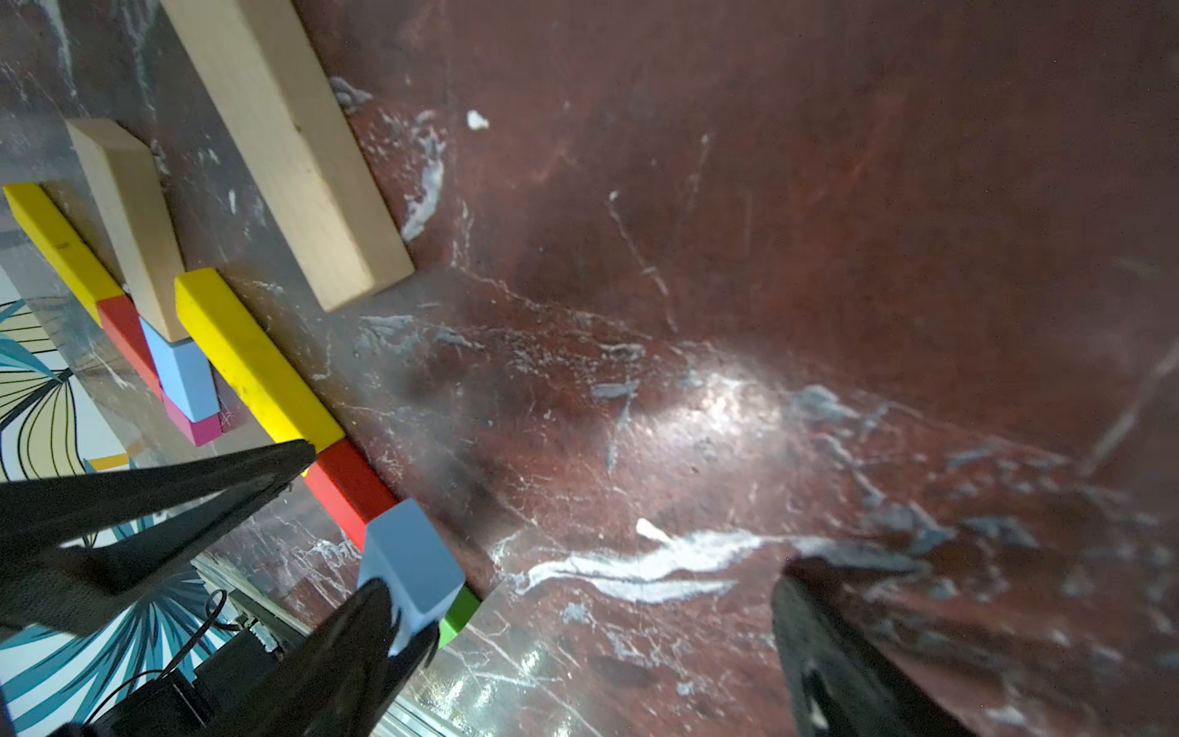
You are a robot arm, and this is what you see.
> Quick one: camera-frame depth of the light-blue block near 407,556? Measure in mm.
114 millimeters.
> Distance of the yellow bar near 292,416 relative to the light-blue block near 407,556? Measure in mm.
96 millimeters.
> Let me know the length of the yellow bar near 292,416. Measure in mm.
90 millimeters.
